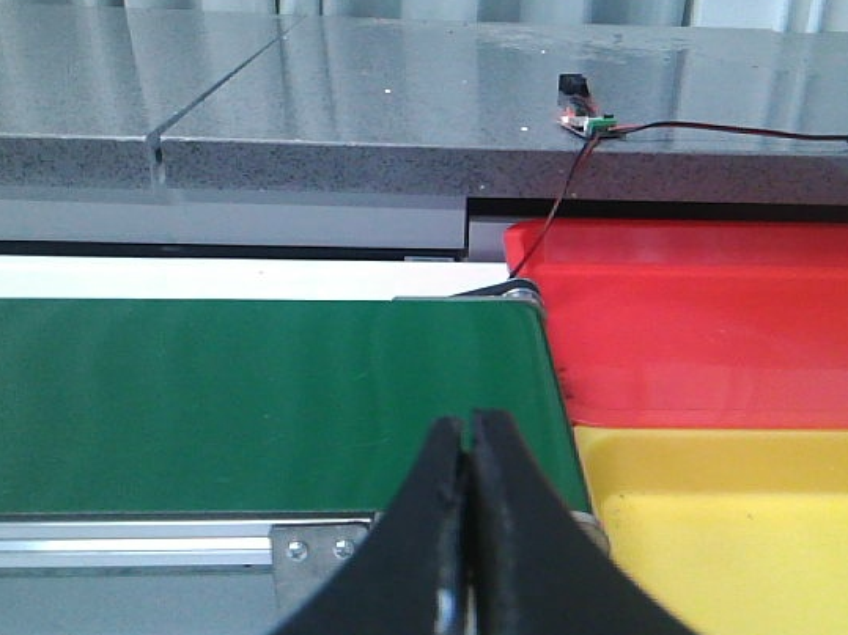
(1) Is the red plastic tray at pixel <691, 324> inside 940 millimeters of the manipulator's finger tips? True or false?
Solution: True
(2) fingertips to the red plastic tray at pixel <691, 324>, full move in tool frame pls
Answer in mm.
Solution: In the end effector's own frame, reaching the red plastic tray at pixel <691, 324> takes a move of 148 millimeters right, 152 millimeters down and 379 millimeters forward.
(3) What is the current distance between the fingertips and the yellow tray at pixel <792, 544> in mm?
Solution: The yellow tray at pixel <792, 544> lies roughly 284 millimeters from the fingertips.
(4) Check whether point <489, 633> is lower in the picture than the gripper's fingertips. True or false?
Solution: True.
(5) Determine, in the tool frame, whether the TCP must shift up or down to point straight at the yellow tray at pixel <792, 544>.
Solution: In the gripper's frame, pointing straight at the yellow tray at pixel <792, 544> requires the gripper to move down.
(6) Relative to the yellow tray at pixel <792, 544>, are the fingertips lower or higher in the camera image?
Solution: In the camera image, the fingertips appear higher than the yellow tray at pixel <792, 544>.
